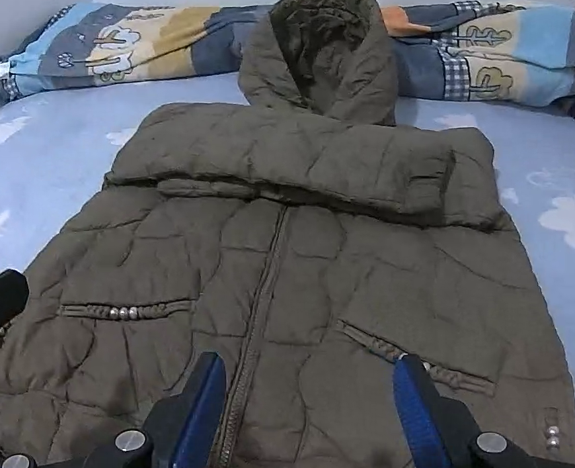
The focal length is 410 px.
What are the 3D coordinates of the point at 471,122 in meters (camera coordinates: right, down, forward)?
(0.353, -0.220, 0.712)

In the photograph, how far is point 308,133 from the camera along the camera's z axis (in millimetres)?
484

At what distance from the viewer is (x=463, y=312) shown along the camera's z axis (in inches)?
12.91

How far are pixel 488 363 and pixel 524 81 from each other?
0.70 metres

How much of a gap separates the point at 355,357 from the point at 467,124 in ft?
1.91

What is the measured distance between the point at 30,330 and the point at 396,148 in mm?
428

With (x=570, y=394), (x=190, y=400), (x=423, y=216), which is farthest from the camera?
(x=423, y=216)

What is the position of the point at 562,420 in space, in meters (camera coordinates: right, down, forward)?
(0.212, 0.142, 0.237)

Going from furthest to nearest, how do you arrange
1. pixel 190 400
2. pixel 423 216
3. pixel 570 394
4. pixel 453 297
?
pixel 423 216
pixel 453 297
pixel 570 394
pixel 190 400

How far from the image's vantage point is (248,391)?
285mm

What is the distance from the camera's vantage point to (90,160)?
60.9 cm

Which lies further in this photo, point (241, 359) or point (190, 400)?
point (241, 359)

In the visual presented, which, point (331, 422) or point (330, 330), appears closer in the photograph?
point (331, 422)

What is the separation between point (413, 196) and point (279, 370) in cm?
22.7

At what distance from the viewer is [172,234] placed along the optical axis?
41.2cm

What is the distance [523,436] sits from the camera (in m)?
0.23

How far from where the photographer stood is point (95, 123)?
0.72m

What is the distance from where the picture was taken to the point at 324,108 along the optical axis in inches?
25.90

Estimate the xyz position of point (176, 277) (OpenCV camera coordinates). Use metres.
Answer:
(-0.105, 0.039, 0.371)

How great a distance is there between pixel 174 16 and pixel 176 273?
882 millimetres

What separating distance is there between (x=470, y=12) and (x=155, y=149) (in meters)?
0.79

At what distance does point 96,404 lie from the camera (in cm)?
27.4
